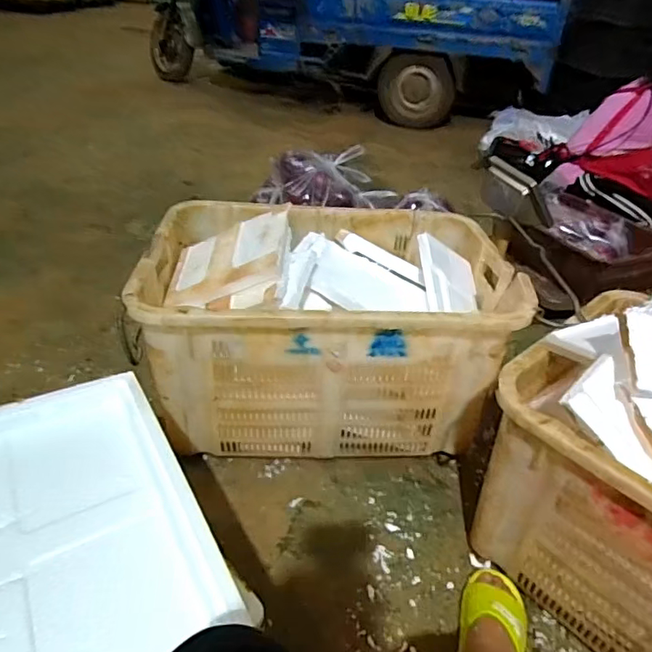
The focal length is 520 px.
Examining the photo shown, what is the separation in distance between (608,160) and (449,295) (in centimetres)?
130.2

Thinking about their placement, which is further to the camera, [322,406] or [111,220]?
[111,220]

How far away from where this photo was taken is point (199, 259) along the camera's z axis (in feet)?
3.345

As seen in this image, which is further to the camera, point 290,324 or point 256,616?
point 290,324

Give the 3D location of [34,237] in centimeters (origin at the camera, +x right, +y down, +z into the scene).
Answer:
(-93.5, -28.3, 167.5)

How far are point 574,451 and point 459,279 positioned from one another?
50.0cm

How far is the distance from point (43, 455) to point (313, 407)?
43.1 cm

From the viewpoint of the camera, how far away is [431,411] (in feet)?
3.146

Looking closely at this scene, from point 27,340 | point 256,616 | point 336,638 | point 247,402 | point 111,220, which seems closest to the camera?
point 256,616

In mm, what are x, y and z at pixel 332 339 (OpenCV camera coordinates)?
(11, 22, 844)

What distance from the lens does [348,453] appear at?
3.347 ft

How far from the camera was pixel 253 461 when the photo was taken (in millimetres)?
1036

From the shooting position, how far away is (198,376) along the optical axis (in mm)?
877

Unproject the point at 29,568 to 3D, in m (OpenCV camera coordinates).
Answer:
(-0.318, 0.260, 0.560)

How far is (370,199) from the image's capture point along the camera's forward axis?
1.819 m

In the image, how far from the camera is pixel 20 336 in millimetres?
1292

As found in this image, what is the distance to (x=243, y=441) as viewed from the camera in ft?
3.271

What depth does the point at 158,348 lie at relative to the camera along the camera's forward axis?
2.725ft

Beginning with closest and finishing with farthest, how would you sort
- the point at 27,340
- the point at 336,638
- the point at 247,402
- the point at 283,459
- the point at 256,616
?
the point at 256,616 < the point at 336,638 < the point at 247,402 < the point at 283,459 < the point at 27,340

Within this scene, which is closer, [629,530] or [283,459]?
[629,530]

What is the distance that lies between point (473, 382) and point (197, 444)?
1.720ft

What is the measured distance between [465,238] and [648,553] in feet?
2.405

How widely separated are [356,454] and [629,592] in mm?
494
